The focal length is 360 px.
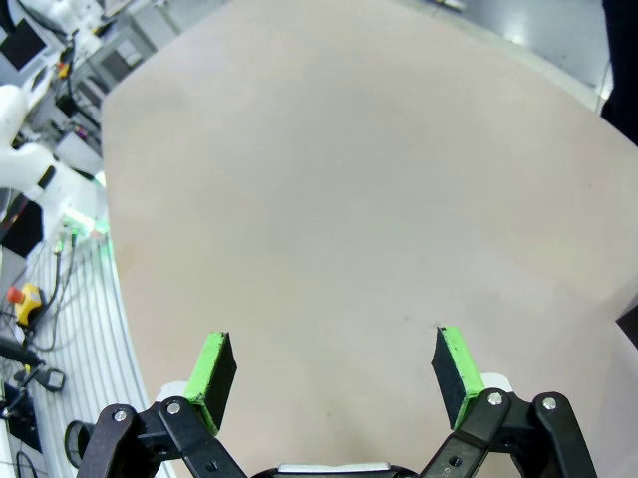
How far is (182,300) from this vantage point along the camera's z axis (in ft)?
1.289

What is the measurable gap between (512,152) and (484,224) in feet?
0.303

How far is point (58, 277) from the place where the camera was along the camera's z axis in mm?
686

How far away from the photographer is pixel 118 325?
603 mm

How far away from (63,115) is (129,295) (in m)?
2.163

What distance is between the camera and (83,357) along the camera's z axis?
0.604m

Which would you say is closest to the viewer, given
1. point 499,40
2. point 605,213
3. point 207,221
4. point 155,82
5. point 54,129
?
point 605,213

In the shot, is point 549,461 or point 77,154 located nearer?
point 549,461

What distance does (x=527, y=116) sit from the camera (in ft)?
1.123

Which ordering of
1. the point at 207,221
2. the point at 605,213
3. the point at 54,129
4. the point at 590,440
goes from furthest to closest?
the point at 54,129 > the point at 207,221 > the point at 605,213 > the point at 590,440

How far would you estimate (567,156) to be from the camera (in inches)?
12.06

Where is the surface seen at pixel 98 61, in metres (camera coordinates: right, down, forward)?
(-1.244, -1.051, 1.583)

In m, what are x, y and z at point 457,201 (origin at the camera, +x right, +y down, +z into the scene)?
(0.133, -0.044, 0.331)

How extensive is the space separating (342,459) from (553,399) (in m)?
0.233

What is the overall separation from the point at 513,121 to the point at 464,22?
6.644 ft

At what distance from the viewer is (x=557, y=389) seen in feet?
0.751

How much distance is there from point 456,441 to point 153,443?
0.264 ft

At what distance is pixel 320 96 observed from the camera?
1.523 feet

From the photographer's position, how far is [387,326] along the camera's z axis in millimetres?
304

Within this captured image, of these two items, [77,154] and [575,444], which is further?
[77,154]

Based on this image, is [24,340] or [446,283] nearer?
[446,283]

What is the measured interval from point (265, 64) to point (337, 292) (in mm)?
425

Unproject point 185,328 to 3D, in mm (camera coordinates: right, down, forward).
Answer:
(-146, 89, 375)
